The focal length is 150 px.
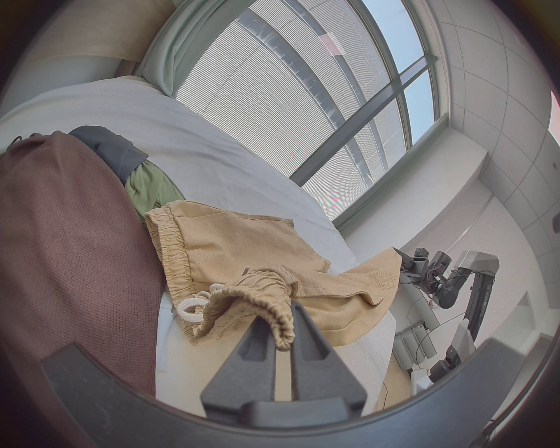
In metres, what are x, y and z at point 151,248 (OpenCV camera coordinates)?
(-0.156, 0.029, 0.147)

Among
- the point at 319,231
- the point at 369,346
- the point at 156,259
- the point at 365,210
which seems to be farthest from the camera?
the point at 365,210

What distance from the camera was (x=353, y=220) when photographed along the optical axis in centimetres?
204.1

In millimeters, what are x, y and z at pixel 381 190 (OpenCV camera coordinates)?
(1374, -466, 1800)

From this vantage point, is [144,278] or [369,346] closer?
[144,278]

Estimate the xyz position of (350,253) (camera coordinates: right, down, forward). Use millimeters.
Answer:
(536, 223, 1086)

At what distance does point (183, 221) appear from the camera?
180mm

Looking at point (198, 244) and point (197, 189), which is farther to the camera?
point (197, 189)

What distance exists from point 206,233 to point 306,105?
1.327m

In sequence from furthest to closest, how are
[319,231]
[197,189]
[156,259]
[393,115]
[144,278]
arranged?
[393,115], [319,231], [197,189], [156,259], [144,278]

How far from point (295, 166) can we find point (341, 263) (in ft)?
3.564

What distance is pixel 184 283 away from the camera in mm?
143

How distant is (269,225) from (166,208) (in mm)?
268

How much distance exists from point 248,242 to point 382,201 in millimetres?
2153

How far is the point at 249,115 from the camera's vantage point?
956mm

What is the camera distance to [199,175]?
13.25 inches

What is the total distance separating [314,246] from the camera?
0.605 m

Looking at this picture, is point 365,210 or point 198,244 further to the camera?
point 365,210

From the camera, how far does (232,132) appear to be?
1.016 meters

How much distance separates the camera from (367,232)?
189.3cm

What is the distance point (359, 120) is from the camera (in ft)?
3.741

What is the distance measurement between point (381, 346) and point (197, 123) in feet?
4.211

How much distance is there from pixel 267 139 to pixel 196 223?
3.920ft
